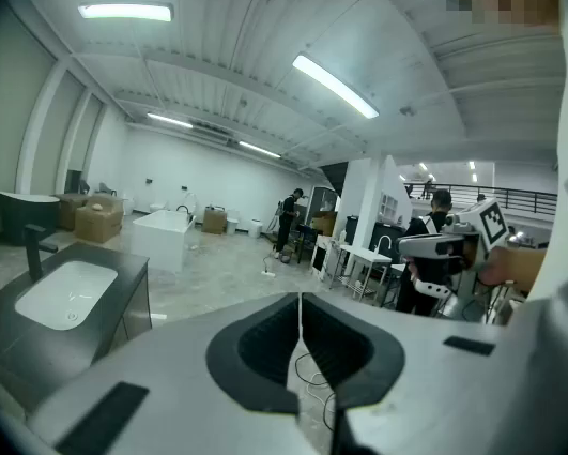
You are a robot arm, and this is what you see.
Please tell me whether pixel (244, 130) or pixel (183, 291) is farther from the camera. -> pixel (244, 130)
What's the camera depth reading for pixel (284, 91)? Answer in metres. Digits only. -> 1.99
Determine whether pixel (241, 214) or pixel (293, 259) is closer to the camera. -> pixel (293, 259)
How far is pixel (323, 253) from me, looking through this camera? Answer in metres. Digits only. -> 3.02
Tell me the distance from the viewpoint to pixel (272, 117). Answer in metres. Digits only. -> 2.86
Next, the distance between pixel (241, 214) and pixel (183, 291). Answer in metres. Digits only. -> 3.86
